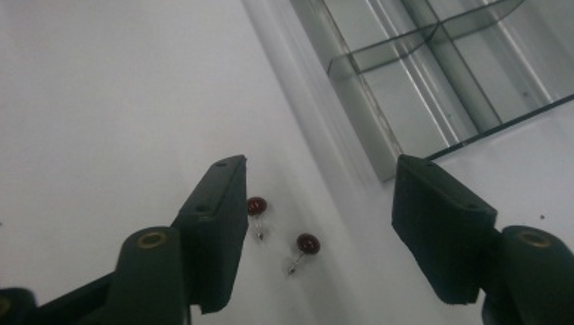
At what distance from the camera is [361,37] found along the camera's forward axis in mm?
184

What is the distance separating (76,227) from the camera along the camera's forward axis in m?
0.150

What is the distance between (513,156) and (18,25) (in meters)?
0.280

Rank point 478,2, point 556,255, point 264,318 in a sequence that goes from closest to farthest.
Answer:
point 556,255
point 264,318
point 478,2

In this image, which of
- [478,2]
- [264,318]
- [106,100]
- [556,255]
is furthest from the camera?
[478,2]

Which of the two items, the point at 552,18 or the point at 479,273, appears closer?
the point at 479,273

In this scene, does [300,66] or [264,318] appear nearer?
[264,318]

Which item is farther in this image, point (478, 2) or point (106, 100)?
point (478, 2)

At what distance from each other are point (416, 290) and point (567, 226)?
0.088 metres

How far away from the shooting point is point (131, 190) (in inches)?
6.14

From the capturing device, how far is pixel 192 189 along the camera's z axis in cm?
15.8

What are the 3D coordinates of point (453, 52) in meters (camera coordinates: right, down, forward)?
(0.092, -0.061, 0.177)

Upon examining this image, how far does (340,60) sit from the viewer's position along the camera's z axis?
152mm

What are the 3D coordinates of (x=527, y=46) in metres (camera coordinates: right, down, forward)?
(0.139, -0.067, 0.185)

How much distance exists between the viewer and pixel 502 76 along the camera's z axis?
18.3 cm

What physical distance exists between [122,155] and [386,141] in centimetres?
13.1

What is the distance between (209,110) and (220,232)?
11.1 cm

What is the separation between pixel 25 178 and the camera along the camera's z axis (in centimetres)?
15.4

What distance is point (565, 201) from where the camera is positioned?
16.9cm

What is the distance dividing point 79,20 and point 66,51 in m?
0.020

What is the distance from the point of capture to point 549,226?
0.165 metres

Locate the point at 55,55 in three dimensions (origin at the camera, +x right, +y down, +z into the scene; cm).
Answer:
(-12.5, -5.8, 17.2)

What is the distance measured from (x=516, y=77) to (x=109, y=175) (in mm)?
227
